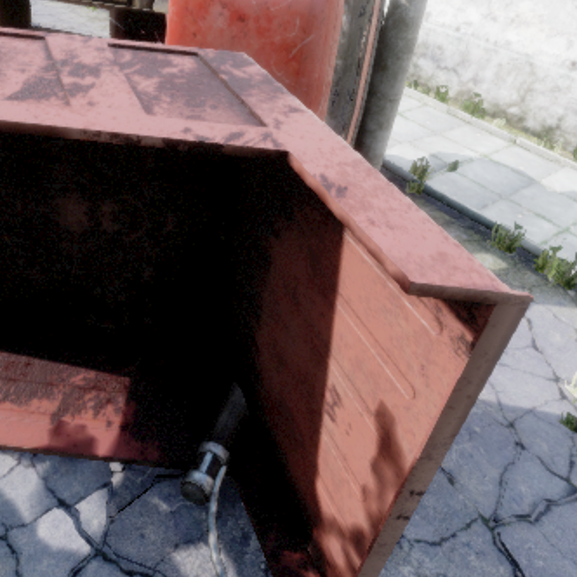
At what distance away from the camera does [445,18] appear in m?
11.6

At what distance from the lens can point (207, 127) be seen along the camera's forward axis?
2.91 m

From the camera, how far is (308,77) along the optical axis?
5.73m

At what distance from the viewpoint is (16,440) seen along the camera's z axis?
464 cm

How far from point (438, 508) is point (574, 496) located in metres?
1.28

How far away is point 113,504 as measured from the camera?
453 cm

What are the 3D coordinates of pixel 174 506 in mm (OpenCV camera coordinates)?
(-936, 1700, 4576)

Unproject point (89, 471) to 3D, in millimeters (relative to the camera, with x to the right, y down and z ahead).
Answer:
(-1697, 1516, 4712)

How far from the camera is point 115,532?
4294mm

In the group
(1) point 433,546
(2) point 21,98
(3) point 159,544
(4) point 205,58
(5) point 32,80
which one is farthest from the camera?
(1) point 433,546

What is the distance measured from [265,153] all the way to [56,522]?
3.35m

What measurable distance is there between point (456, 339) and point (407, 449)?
0.79 metres

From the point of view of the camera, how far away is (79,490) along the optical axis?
4582mm

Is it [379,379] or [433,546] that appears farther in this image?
[433,546]

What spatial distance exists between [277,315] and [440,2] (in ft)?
33.4

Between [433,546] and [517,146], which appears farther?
[517,146]

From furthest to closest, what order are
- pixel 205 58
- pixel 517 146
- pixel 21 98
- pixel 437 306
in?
1. pixel 517 146
2. pixel 205 58
3. pixel 21 98
4. pixel 437 306

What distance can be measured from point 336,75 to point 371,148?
1952 millimetres

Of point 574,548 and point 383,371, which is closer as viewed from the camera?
point 383,371

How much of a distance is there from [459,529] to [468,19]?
998 centimetres

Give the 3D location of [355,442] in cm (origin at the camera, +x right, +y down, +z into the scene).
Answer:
(36, 88, 351)

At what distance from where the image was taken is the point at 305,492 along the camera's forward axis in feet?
14.3

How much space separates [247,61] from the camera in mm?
3754
